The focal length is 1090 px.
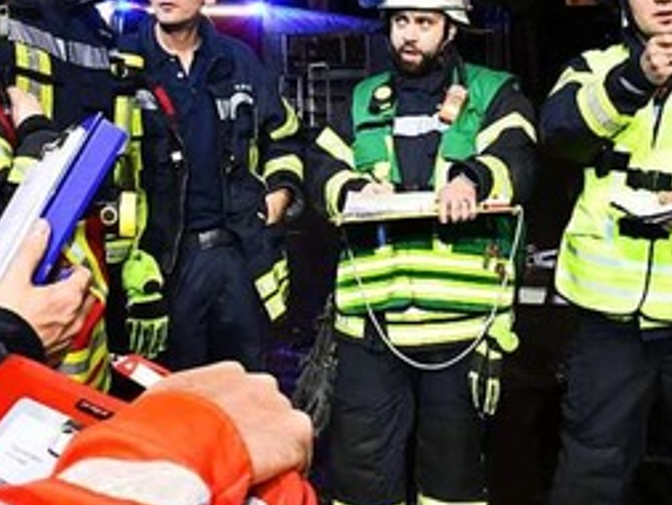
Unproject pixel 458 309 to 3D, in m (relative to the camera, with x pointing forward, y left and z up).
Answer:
(3.92, -0.45, -0.21)

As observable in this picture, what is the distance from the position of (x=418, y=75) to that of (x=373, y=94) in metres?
0.19

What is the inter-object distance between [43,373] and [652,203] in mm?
2404

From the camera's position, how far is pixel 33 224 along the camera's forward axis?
5.82ft

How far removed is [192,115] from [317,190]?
61 cm

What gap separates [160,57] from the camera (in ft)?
14.4

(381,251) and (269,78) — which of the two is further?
(269,78)

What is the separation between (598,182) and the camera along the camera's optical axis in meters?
3.66

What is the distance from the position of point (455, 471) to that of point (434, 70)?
4.93 feet

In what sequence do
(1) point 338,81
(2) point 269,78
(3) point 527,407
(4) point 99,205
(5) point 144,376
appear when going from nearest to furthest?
(5) point 144,376
(4) point 99,205
(2) point 269,78
(3) point 527,407
(1) point 338,81

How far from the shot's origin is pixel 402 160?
4.08 meters

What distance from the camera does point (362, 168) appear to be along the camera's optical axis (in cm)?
412

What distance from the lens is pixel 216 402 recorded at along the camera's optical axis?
113 centimetres

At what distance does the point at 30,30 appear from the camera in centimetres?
333

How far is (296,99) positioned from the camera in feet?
51.6

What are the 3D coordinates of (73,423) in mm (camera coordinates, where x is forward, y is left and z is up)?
(1255, 293, -192)

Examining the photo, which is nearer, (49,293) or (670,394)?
(49,293)

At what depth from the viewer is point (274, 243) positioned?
4.62 m

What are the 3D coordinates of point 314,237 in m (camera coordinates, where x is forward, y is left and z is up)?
(10.03, 0.18, 0.14)

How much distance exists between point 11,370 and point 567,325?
584cm

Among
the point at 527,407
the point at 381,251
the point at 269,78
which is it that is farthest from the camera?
the point at 527,407

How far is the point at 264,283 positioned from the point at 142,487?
3621 mm

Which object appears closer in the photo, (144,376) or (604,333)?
(144,376)
